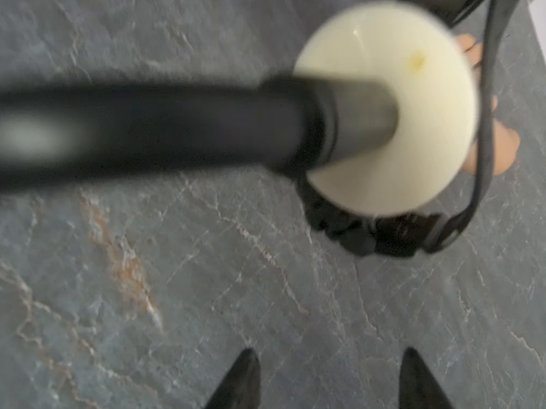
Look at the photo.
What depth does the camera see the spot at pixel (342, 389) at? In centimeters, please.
20.2
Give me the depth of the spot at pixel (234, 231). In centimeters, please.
18.2
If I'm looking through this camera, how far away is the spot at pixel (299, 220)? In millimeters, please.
197
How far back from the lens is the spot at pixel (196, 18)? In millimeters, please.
180
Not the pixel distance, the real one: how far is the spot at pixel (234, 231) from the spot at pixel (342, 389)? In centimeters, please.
10.0
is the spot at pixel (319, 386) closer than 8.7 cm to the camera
No
